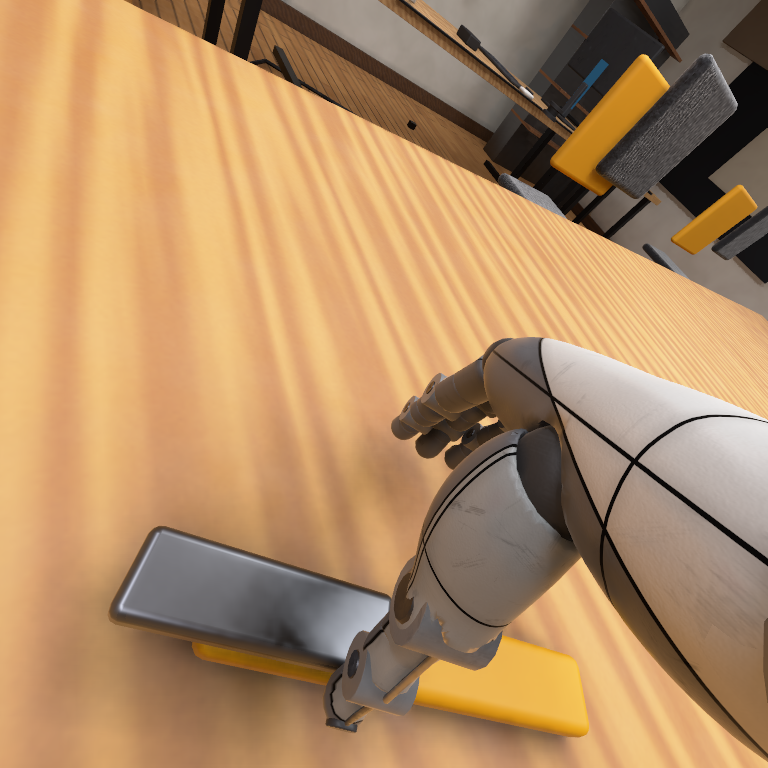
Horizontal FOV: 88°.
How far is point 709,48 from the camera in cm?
423.3

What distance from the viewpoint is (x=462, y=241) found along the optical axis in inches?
20.57

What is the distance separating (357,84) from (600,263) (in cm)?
348.4

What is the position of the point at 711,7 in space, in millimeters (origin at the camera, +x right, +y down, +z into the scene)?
(3513, -4038, 4214)

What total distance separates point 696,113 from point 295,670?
2.17m

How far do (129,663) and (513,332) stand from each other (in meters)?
0.42

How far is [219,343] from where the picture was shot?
23.0cm

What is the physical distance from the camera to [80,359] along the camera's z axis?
18.4cm

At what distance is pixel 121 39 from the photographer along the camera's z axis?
359mm

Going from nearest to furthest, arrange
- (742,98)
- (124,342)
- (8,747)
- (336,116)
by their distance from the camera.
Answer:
(8,747), (124,342), (336,116), (742,98)

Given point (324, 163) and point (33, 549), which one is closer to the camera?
point (33, 549)

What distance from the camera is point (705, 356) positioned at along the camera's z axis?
0.93 metres

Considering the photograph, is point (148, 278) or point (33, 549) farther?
point (148, 278)

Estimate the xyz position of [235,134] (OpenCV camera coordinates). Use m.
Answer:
(-0.140, -0.236, 0.371)

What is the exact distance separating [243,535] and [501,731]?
157 mm

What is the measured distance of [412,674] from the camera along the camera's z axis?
0.10 m

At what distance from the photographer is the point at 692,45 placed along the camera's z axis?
14.262 feet

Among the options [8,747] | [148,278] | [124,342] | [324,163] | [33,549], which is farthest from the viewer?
[324,163]

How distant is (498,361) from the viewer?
0.12m

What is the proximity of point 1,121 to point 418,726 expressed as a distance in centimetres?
40.0

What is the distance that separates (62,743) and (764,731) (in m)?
0.17

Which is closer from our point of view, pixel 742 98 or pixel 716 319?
pixel 716 319

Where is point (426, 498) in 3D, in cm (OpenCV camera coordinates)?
(2.7, 7.2, 24.6)
